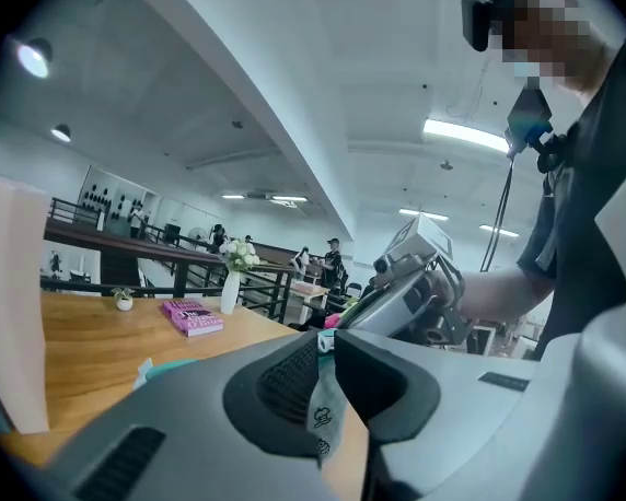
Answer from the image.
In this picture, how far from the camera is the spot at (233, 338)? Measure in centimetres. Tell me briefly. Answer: The distance between the lens and the spot at (233, 338) is 52.5cm.
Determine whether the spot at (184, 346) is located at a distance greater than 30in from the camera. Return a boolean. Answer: false
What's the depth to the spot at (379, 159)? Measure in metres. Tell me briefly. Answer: The distance between the lens and the spot at (379, 159) is 2.878m.
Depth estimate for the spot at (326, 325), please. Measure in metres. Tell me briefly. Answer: The estimated depth of the spot at (326, 325) from the camera is 1.286m.
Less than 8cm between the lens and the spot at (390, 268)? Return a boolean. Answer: false
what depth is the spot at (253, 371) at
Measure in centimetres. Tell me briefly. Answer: The camera is separated from the spot at (253, 371) by 6.3cm.
